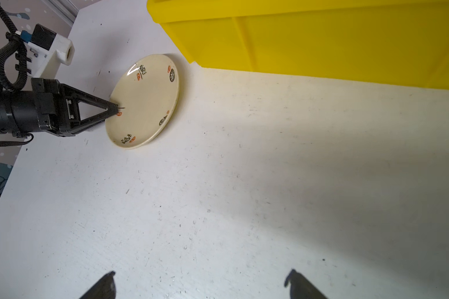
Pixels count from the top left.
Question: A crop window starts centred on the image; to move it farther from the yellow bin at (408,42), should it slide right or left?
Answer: Left.

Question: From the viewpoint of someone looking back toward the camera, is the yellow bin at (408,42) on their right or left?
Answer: Left.

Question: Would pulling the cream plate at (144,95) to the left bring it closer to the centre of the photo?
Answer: No.

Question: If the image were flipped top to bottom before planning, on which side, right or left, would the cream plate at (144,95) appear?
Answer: Left.

